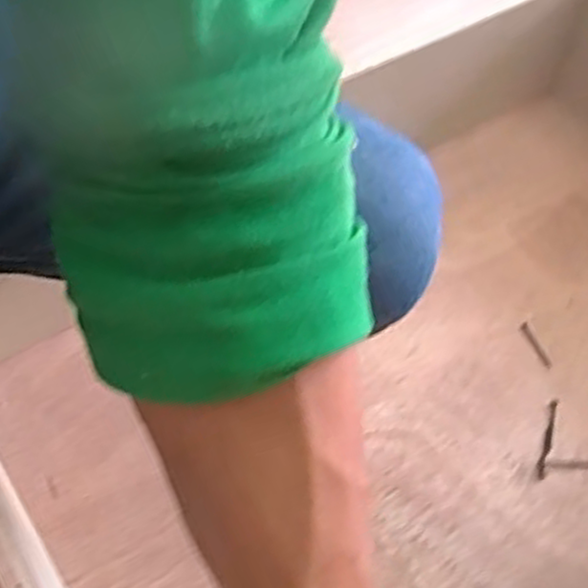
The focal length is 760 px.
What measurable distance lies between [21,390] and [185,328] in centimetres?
46.0

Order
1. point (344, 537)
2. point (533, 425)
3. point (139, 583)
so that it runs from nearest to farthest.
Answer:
point (344, 537), point (139, 583), point (533, 425)

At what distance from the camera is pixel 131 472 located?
23.88 inches

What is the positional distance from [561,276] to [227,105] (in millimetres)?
603

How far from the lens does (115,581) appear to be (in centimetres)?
55.8

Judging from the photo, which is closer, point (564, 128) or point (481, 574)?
point (481, 574)

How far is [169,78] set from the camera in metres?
0.197

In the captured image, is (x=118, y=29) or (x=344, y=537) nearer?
(x=118, y=29)

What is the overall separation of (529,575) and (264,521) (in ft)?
1.274

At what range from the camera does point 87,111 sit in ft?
0.677

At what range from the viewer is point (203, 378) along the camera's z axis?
0.238m

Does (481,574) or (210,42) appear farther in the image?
(481,574)

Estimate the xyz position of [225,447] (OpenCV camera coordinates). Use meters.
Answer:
(-0.023, 0.051, 0.247)

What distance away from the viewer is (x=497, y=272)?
2.436 feet

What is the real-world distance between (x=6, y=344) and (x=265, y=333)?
0.500 meters

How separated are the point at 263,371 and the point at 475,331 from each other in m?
0.503

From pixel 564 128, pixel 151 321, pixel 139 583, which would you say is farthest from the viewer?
pixel 564 128

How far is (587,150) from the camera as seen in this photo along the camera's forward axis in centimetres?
81.2

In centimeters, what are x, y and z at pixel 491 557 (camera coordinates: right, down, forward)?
(15.1, 20.2, 57.1)

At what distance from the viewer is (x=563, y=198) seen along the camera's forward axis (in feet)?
2.590

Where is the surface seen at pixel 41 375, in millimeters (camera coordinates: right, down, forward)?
(-217, 70, 655)

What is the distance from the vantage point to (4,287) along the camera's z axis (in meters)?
0.665

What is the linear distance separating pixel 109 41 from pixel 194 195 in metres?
0.045
